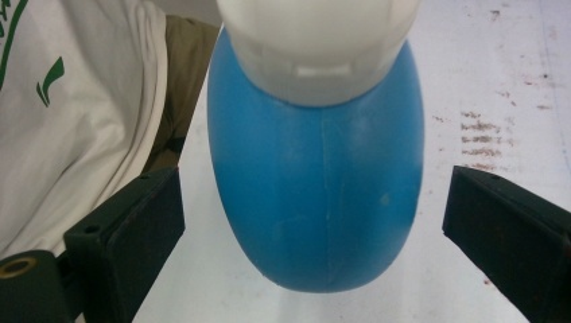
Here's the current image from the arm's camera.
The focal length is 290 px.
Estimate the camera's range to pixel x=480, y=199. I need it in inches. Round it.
3 in
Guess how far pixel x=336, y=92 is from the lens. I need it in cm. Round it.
5 cm
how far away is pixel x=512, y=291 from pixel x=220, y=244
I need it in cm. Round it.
18 cm
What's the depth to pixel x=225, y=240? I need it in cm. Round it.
22 cm
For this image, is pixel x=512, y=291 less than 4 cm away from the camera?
no
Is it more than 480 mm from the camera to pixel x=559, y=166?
no
